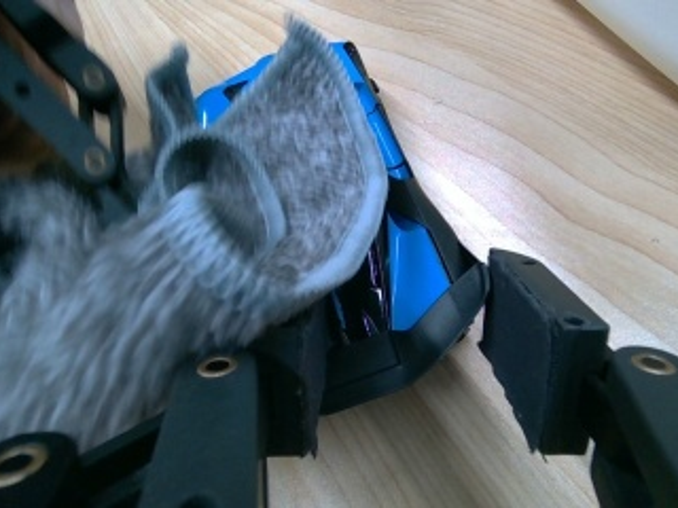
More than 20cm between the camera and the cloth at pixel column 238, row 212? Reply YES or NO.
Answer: NO
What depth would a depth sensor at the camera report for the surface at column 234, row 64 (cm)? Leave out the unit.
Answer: 22
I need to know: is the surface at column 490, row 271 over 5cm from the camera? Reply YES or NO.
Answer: YES
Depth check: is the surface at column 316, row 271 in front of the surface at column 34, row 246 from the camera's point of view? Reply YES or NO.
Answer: YES
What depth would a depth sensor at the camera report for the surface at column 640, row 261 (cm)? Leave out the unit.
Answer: 13
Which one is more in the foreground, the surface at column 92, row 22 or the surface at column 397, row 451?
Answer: surface at column 397, row 451
